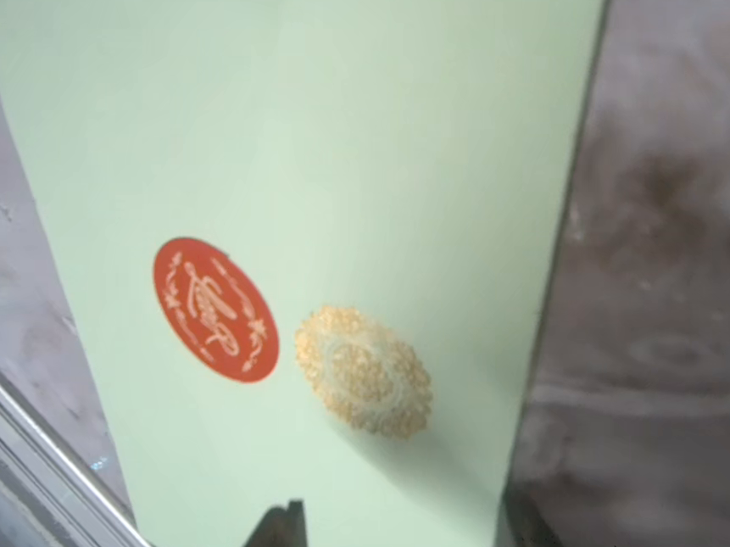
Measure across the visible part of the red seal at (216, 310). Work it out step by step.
True size ~ 3.1 cm
Edges: (157, 252), (274, 368)
Size in pixels = sqrt((274 - 157)**2 + (368 - 252)**2) = 165 px
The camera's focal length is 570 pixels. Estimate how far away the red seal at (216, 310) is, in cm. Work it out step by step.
Distance = focal length * true size / size in pixels = 570 * 3.1 / 165 = 10.7 cm
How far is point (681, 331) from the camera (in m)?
0.067
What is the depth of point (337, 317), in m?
0.094
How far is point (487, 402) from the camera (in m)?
0.086
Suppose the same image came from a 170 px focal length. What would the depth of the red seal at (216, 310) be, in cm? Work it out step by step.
Distance = focal length * true size / size in pixels = 170 * 3.1 / 165 = 3.2 cm
